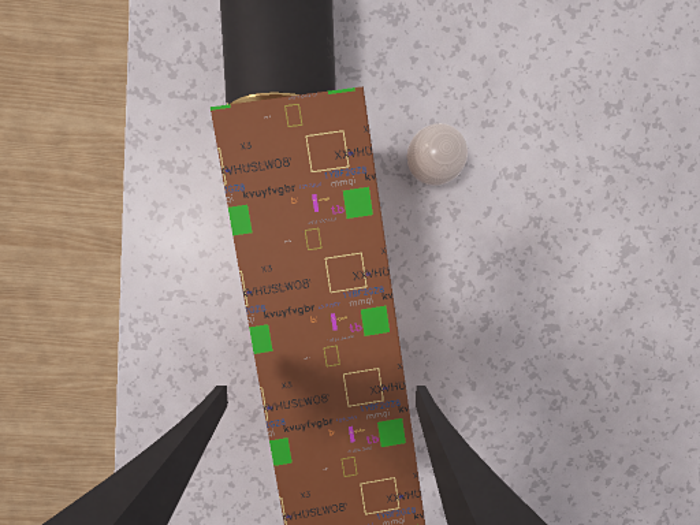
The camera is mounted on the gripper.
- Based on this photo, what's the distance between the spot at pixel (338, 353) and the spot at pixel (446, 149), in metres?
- 0.139 m.
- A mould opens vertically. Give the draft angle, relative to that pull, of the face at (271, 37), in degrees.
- 89 degrees.
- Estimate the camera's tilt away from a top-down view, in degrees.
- 5 degrees.
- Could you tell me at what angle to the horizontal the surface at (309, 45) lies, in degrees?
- 37 degrees.
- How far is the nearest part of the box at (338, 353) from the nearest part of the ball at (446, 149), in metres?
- 0.035 m.
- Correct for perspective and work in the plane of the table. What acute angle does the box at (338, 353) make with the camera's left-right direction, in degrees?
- 81 degrees.
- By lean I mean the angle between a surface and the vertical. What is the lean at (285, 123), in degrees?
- 90 degrees.
